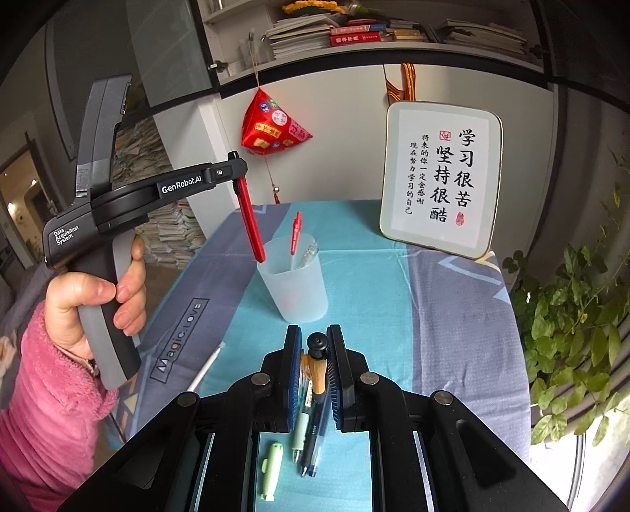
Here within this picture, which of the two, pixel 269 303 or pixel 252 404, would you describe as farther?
pixel 269 303

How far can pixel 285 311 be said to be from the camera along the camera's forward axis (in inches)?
11.99

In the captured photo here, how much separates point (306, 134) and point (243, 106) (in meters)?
0.23

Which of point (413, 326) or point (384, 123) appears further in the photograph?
point (384, 123)

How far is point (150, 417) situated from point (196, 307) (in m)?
0.20

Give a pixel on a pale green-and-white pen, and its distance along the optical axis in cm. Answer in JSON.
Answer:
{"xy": [299, 433], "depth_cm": 20.2}

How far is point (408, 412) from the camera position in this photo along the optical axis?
0.07 metres

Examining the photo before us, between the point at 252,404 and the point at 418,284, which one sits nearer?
the point at 252,404

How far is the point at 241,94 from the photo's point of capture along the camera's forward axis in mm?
573

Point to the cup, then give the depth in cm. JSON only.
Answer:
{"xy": [293, 287], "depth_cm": 26.7}

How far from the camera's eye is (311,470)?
6.87 inches

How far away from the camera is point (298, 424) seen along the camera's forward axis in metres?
0.21

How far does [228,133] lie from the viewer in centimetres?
68.3

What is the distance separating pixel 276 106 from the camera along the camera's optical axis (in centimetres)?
54.0

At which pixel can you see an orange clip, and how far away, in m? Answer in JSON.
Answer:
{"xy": [317, 368], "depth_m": 0.117}

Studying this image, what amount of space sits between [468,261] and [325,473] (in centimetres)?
35.3

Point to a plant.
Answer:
[570, 335]

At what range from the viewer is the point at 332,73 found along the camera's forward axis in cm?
48.5

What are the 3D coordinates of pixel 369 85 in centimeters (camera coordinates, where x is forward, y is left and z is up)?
(48.6, -14.6, 47.8)

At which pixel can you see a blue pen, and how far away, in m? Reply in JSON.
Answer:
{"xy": [315, 445], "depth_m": 0.195}

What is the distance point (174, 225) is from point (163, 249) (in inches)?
11.51

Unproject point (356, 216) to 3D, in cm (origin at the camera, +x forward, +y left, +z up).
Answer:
(47.7, -8.9, 10.7)

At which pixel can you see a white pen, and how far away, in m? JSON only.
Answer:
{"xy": [207, 366], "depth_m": 0.283}
